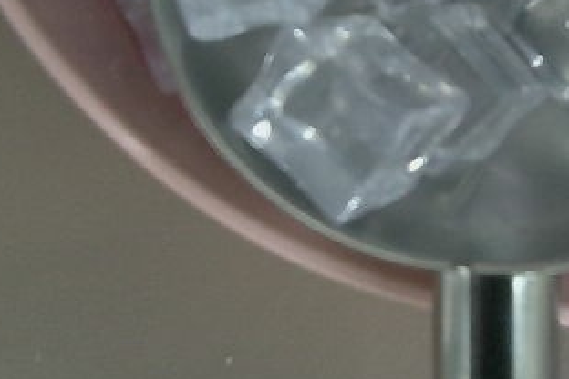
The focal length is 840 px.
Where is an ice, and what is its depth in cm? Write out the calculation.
Location: (343, 106)
Endpoints: (269, 49), (419, 176)
Size in pixels = √((419 − 269)² + (176 − 49)²) = 197 px
Actual size ≈ 3.0 cm
Depth = focal length × actual size ÷ size in pixels = 840 × 3.0 ÷ 197 = 12.8 cm
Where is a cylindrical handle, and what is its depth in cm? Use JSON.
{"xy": [493, 319], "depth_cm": 11.6}
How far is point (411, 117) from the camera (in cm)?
12.4
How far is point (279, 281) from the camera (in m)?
0.218
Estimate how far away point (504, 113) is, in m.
0.124
